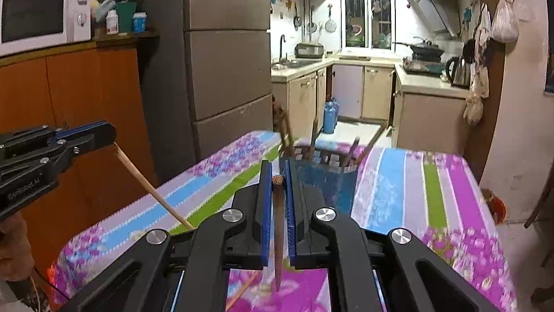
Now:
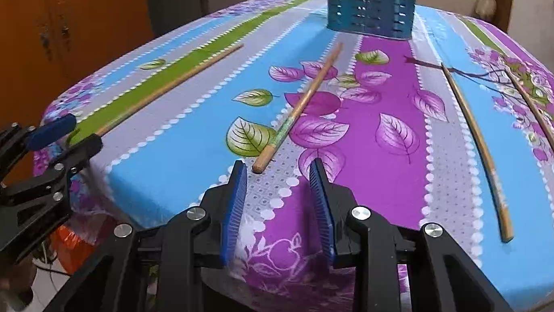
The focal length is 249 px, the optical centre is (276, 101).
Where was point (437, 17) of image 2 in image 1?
[399, 172]
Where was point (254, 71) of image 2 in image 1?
hidden
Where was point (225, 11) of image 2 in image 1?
[206, 164]
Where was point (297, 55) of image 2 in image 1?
hidden
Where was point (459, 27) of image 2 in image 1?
[414, 189]
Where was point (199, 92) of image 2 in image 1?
hidden
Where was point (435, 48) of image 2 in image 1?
hidden
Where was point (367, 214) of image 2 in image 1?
on the gripper
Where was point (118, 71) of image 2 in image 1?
[116, 232]
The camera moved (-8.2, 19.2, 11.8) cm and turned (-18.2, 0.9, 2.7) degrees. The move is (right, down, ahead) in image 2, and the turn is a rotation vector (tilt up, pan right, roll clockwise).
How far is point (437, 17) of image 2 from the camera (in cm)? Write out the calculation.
Match in image 1: (399, 172)
Lens distortion: too large to triangulate
Depth by eye ≈ 50.3 cm
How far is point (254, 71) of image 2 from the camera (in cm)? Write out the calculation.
Match in image 1: hidden, so can't triangulate
Depth by eye ≈ 27.2 cm
